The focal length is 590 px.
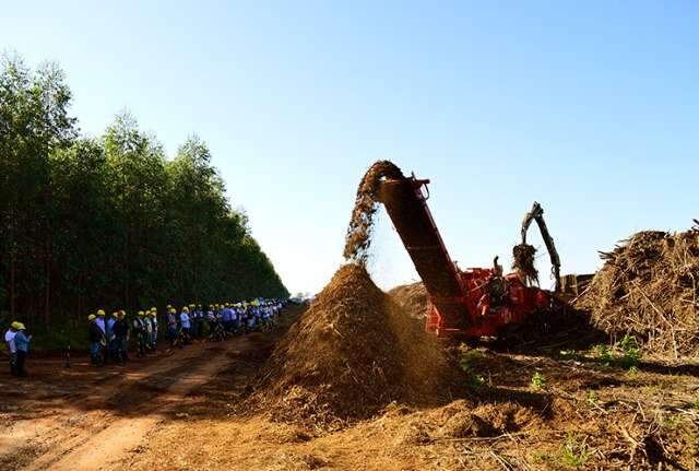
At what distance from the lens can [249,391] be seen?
1219cm

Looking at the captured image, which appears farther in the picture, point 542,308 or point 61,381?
point 542,308

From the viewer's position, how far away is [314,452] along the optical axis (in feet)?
25.8

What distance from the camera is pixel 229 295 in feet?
214

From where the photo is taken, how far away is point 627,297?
18469 mm

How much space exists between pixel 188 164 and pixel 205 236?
21.2 feet

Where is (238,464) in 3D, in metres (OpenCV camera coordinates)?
(-1.41, 2.92, 7.53)

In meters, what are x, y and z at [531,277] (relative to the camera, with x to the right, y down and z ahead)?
(6.20, 1.42, 20.19)

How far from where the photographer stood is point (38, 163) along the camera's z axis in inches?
923

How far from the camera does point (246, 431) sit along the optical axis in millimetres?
9539

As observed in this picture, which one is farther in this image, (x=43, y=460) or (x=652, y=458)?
(x=43, y=460)

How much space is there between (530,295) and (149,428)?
13.7 metres

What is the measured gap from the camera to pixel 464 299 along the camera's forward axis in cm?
1686

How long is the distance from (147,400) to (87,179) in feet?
54.8

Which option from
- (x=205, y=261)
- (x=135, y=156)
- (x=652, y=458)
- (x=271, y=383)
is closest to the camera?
(x=652, y=458)

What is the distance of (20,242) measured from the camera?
81.3 feet

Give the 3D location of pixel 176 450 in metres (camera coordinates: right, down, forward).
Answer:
(-2.48, 3.08, 8.48)

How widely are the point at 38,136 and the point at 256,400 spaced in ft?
63.9

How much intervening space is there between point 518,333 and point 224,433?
12760mm

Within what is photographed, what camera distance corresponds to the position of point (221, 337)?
31.9 metres

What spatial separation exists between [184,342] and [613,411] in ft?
76.6

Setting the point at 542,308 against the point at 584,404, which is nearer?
the point at 584,404

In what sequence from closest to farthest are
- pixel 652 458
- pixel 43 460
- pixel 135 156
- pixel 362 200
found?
pixel 652 458 < pixel 43 460 < pixel 362 200 < pixel 135 156
